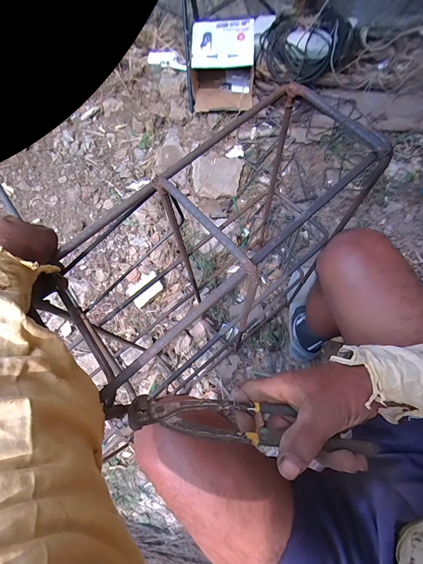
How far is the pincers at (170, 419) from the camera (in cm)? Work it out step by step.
Edges: (128, 424), (378, 446)
Real span ≈ 23.8 cm
Span in pixels = sqrt((378 - 128)^2 + (446 - 424)^2) = 251 px
Focal length ≈ 280 px
Depth = focal length * real span / span in pixels = 280 * 23.8 / 251 = 26.5 cm
